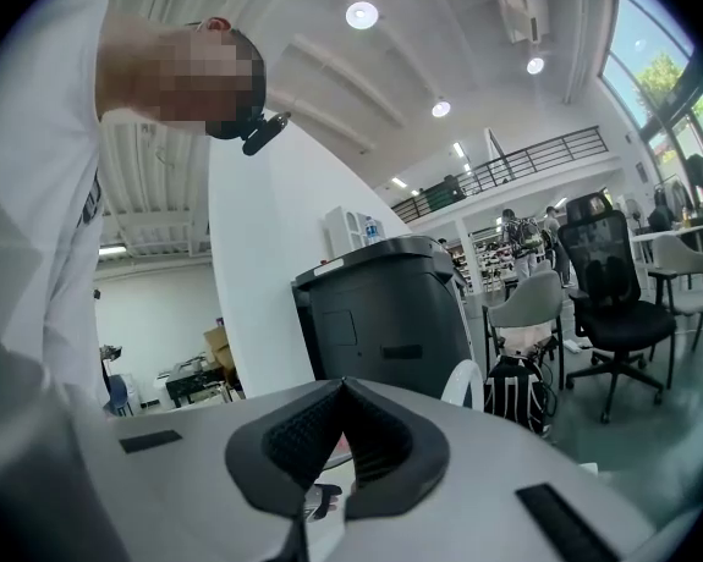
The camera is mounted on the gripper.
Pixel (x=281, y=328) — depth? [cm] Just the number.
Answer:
62.2
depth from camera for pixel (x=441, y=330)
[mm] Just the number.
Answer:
488
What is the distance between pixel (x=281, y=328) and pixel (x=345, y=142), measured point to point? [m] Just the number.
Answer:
5.798
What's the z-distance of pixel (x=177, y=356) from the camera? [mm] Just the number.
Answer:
2321
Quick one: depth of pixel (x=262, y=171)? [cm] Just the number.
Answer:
68.6
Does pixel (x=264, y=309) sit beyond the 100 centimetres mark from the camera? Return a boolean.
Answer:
False
